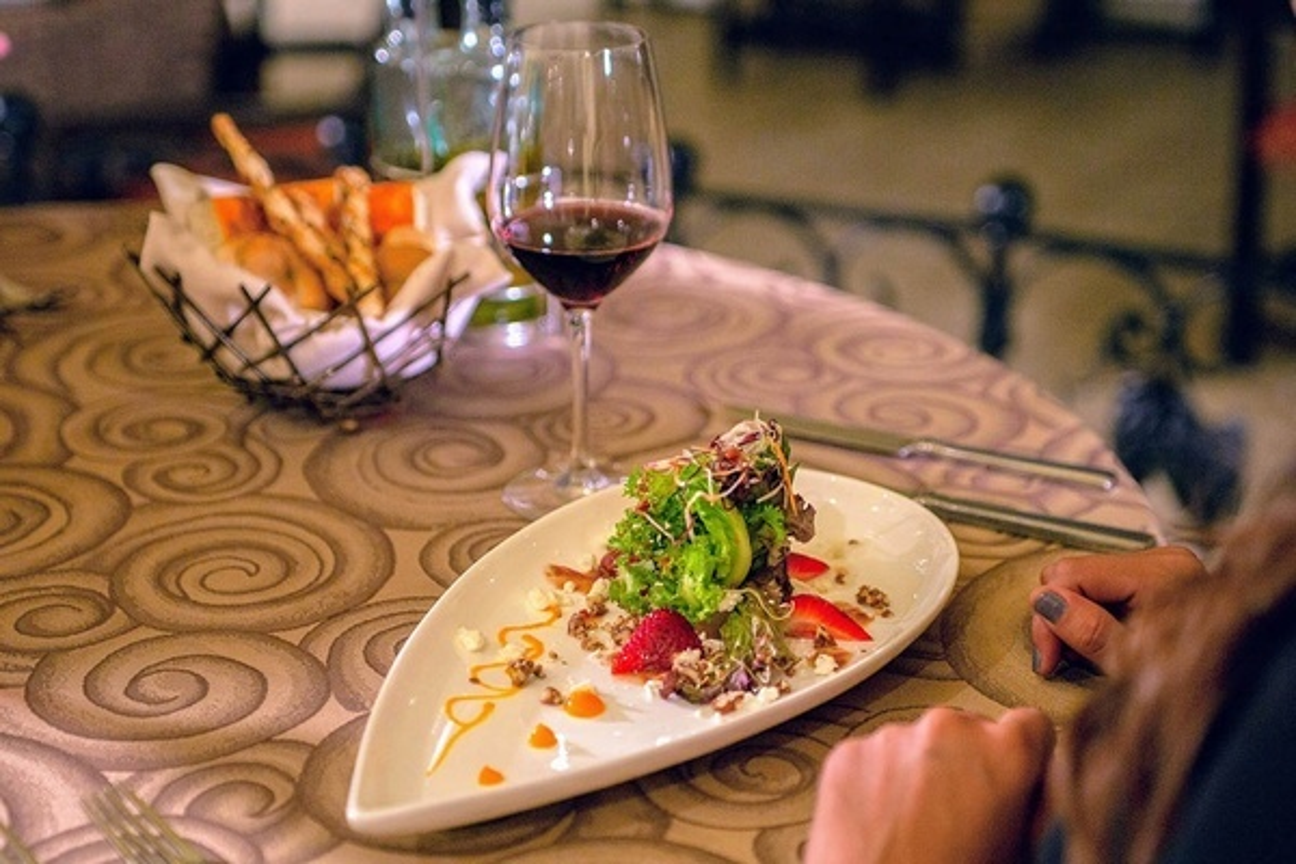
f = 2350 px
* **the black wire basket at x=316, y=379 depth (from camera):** 45.7 inches
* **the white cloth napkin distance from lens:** 45.4 inches
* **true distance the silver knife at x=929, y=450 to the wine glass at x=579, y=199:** 8.7 inches
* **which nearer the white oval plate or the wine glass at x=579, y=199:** the white oval plate
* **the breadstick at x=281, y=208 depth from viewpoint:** 47.2 inches
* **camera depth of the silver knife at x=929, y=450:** 45.9 inches
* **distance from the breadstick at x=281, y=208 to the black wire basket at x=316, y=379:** 3.9 inches
